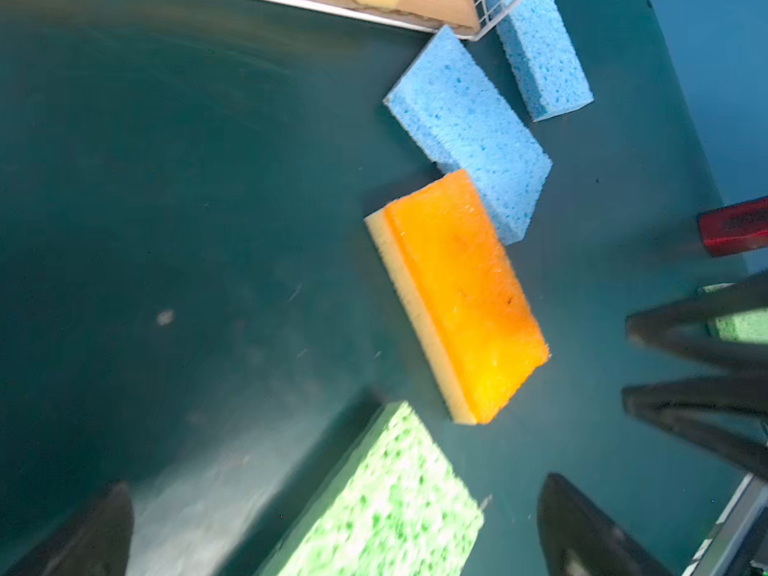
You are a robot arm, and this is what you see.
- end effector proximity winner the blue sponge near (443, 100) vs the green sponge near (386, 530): green sponge
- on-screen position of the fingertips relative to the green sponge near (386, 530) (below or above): above
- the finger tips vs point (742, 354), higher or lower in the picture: lower
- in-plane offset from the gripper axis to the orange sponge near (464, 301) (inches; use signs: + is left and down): (-2.7, 1.2)
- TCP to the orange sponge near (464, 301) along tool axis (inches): 4.8
